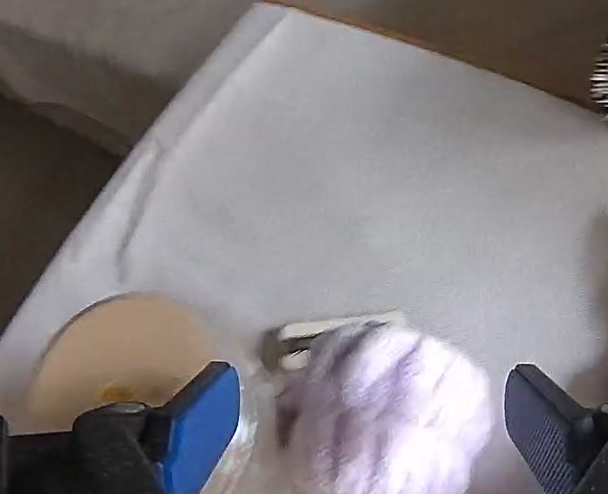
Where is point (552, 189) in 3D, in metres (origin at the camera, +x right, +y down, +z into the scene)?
(0.104, -0.024, 0.267)

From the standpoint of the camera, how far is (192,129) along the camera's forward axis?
0.349m

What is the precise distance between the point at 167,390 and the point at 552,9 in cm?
34.4

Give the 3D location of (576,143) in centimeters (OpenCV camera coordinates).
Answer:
(11.8, -4.5, 27.1)

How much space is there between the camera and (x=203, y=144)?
1.118 feet

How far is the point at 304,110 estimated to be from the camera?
1.077 feet

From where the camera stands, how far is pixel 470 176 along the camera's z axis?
28.3 cm

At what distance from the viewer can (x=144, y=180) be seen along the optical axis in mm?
346

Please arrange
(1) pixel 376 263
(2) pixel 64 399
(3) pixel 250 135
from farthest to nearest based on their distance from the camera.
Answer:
(3) pixel 250 135 → (1) pixel 376 263 → (2) pixel 64 399

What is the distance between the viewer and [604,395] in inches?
8.94

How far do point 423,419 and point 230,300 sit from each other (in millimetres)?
138

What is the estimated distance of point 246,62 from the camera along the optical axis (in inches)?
14.03

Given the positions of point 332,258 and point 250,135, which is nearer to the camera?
point 332,258

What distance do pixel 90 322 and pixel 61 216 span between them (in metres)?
0.942

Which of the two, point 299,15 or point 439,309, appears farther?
point 299,15

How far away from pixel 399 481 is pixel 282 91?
22.2 cm

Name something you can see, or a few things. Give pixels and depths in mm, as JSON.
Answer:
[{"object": "white-covered table", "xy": [358, 169], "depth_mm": 303}, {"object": "cream-lidded jar", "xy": [132, 361], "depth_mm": 183}, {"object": "fluffy lilac pom-pom", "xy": [390, 433], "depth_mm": 176}]

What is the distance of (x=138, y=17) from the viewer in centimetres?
54.3
